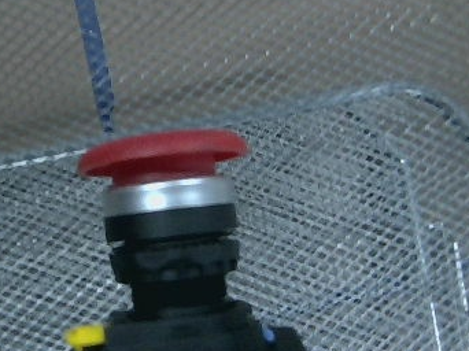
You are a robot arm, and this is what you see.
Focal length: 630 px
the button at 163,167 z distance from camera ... 6 inches
